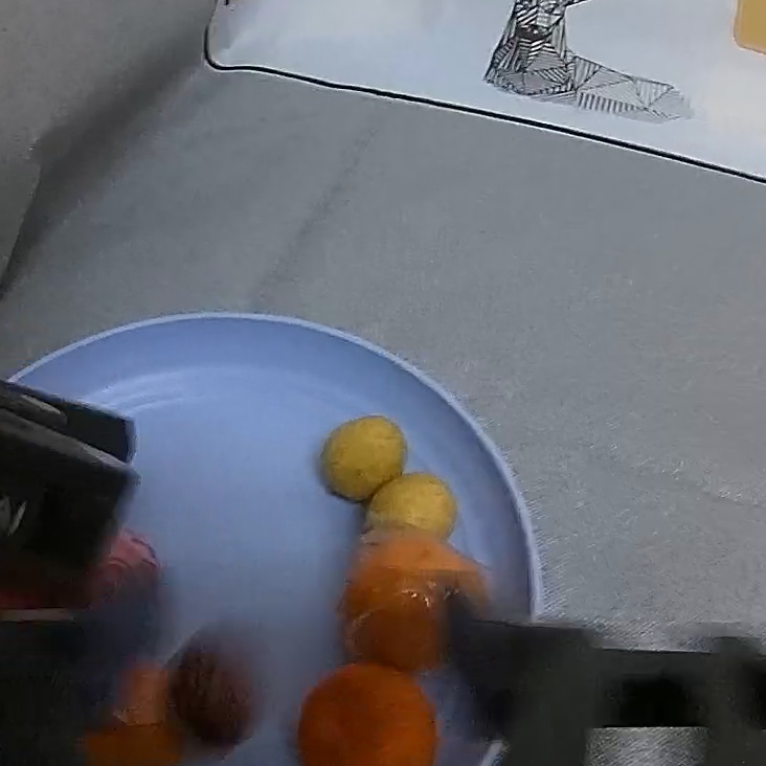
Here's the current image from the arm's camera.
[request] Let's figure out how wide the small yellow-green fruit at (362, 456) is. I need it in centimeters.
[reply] 2.8 cm
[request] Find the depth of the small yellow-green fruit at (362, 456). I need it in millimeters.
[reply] 242 mm
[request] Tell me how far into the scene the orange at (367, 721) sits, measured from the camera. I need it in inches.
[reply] 7.1 in
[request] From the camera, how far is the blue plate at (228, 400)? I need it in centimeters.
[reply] 27.5 cm
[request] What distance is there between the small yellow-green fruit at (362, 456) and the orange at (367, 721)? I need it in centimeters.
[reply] 8.7 cm
